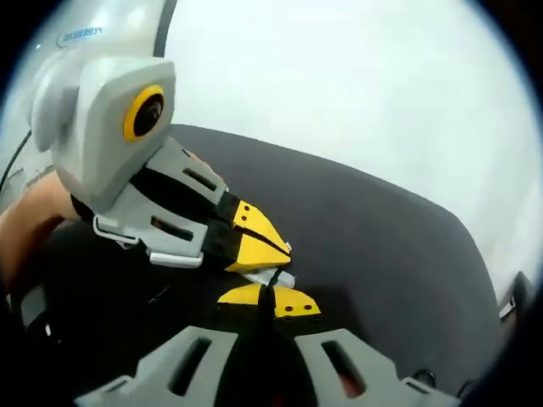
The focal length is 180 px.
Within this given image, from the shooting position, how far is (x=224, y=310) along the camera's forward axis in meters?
0.074

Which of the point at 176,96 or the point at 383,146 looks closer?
the point at 383,146

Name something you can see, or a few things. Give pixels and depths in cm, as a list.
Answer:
- small white connector (282, 278): 13.5 cm
- black table (382, 246): 18.9 cm

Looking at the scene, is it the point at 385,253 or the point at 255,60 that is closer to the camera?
the point at 385,253

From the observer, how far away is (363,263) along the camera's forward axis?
16.5cm

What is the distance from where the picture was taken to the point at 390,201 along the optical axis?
0.975ft

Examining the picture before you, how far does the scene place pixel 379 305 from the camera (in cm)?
12.1

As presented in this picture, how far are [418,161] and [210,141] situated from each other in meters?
0.549

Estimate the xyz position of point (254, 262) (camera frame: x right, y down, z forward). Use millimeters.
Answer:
(-10, 40, 115)

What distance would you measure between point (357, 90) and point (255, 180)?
0.325m

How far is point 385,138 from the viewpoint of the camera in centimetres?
34.6

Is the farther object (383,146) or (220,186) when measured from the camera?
(383,146)

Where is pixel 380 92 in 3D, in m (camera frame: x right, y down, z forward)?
(0.256, -0.255, 0.301)

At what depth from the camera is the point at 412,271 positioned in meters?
0.153

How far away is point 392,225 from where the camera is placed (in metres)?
0.228

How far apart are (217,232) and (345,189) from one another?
0.263m

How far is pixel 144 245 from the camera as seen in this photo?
0.278ft

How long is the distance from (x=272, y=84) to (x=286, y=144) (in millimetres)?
179
